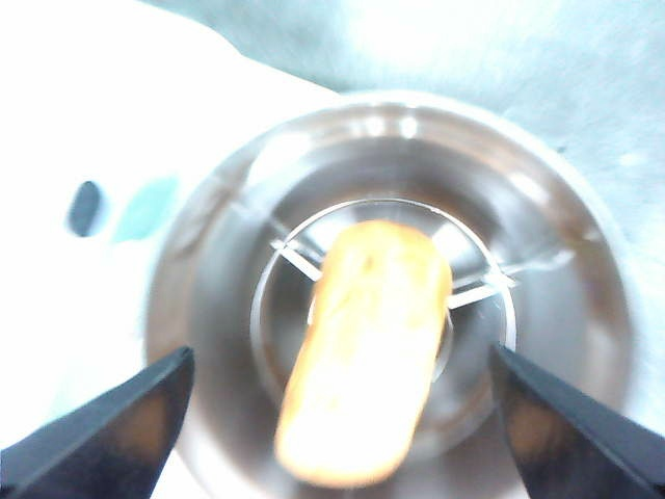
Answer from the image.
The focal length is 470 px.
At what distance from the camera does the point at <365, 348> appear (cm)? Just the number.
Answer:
15.0
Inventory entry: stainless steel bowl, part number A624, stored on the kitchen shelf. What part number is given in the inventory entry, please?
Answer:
A624
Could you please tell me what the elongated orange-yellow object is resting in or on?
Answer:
It is resting on a wire ring inside a round, shiny metal dish.
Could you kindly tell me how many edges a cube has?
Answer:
12 edges
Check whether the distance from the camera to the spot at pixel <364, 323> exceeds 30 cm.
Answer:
no
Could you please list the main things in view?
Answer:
A metal dish, a wire ring, an elongated orange-yellow object, white material with dark and teal spots, a grey surface and two dark gripper fingers.
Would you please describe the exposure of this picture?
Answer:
The picture is overexposed, with bright areas washed out to white.
